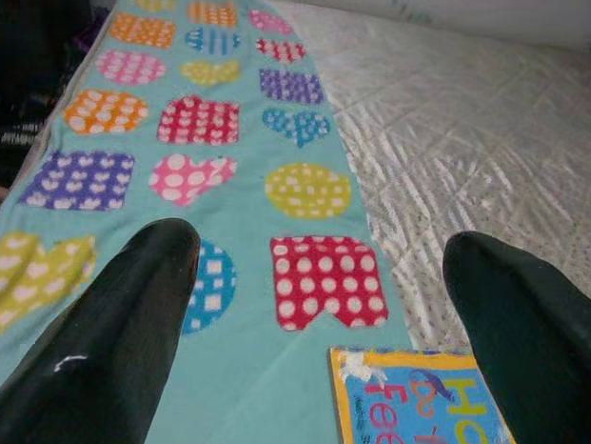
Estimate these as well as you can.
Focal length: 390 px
Operator: Who is nearer to the camera, the surface at [334, 12] or the surface at [408, 427]? Answer in a sentence.
Robot: Depth-wise, of the surface at [334, 12] and the surface at [408, 427], the nearer is the surface at [408, 427].
Operator: Given the surface at [186, 193] and the surface at [581, 135], return the one farther from the camera. Answer in a sentence.
Robot: Between the surface at [581, 135] and the surface at [186, 193], the one that lies farther from the camera is the surface at [581, 135].
Operator: Tell me which of the surface at [68, 175] and the surface at [239, 30] sits nearer to the lens. Answer in a sentence.
Robot: The nearer to the camera, of the surface at [68, 175] and the surface at [239, 30], is the surface at [68, 175].
Operator: Work out how far the surface at [239, 30] is from the surface at [334, 12]. Use millimeters. Answer in a sentence.
Robot: The distance separating the surface at [239, 30] and the surface at [334, 12] is roughly 430 millimeters.
Operator: What is the distance between the camera and the surface at [482, 230] in millimeters? Answer in a sentence.
Robot: Measured from the camera, the surface at [482, 230] is 561 millimeters away.
Operator: The surface at [482, 230] to the surface at [68, 175], how far in millimeters? Answer in a sentence.
Robot: The direct distance between the surface at [482, 230] and the surface at [68, 175] works out to 568 millimeters.
Operator: Say how far the surface at [408, 427] is from the surface at [186, 193]. Use millimeters. Answer in a sentence.
Robot: distance from the surface at [408, 427] to the surface at [186, 193] is roughly 361 millimeters
